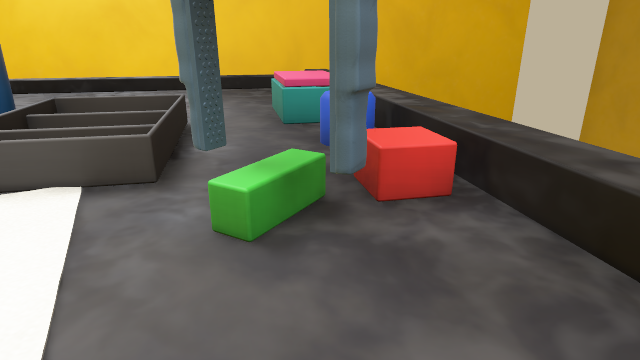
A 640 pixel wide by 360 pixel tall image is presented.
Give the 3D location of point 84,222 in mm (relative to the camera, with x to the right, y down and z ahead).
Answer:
(-127, 23, 214)

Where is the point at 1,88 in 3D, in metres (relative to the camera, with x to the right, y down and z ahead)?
(-0.354, -0.102, 0.443)

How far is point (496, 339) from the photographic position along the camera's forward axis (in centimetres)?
13.0

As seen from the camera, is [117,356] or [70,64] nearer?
[117,356]

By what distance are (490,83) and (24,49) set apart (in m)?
2.714

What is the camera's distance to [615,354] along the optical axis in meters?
0.124

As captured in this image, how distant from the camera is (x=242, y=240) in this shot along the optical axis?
195mm

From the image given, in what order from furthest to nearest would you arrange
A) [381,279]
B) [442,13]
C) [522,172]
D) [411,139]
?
1. [442,13]
2. [411,139]
3. [522,172]
4. [381,279]

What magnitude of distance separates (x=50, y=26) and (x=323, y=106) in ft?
7.466

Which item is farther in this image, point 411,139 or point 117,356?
point 411,139

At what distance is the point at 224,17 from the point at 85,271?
226.2 cm

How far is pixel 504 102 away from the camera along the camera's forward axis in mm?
2718

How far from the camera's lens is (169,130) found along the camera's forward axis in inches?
13.32

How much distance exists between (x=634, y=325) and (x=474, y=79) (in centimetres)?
273.4

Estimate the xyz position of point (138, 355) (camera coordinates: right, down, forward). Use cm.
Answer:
(-5.6, 5.4, 12.4)

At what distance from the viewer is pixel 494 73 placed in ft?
8.639

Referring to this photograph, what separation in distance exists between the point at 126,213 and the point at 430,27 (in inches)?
100.00

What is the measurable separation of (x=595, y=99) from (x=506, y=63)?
45.66 inches

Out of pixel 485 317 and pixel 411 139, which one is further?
pixel 411 139

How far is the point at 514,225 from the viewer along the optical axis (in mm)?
211

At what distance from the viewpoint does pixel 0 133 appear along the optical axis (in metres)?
0.307

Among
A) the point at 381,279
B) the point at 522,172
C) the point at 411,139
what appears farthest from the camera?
the point at 411,139

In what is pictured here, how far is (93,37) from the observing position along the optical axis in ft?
6.846
